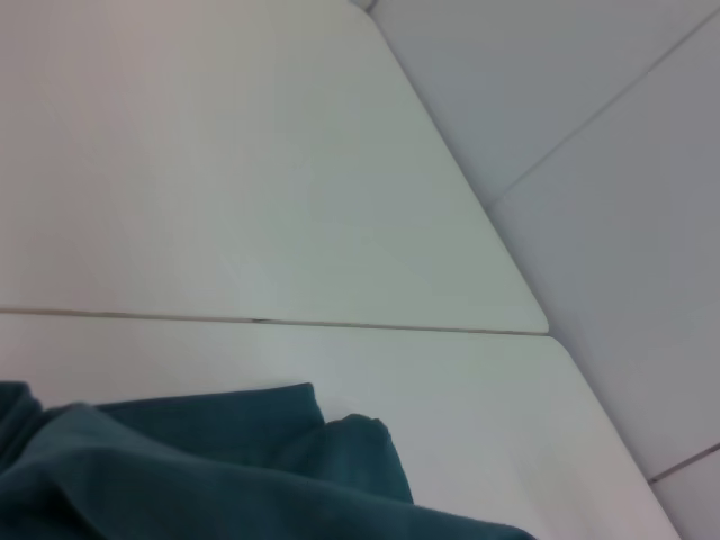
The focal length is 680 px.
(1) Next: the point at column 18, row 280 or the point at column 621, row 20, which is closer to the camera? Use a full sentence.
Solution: From the camera's viewpoint, the closer of the point at column 18, row 280 and the point at column 621, row 20 is the point at column 18, row 280.
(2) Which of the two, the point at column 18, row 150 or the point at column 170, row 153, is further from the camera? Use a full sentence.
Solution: Of the two, the point at column 18, row 150 and the point at column 170, row 153, the farther is the point at column 170, row 153.
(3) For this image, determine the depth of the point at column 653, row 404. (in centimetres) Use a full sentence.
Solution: The estimated depth of the point at column 653, row 404 from the camera is 75.1 cm.
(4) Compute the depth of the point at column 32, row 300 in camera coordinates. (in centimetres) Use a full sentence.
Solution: The camera sees the point at column 32, row 300 at a depth of 35.9 cm.
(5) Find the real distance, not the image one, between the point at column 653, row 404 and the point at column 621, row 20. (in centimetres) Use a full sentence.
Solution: The straight-line distance between the point at column 653, row 404 and the point at column 621, row 20 is 42.5 cm.
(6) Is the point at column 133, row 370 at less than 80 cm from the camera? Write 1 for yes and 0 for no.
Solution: 1
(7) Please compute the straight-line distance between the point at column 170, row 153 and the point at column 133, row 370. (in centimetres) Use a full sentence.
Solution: The Euclidean distance from the point at column 170, row 153 to the point at column 133, row 370 measures 19.8 cm.
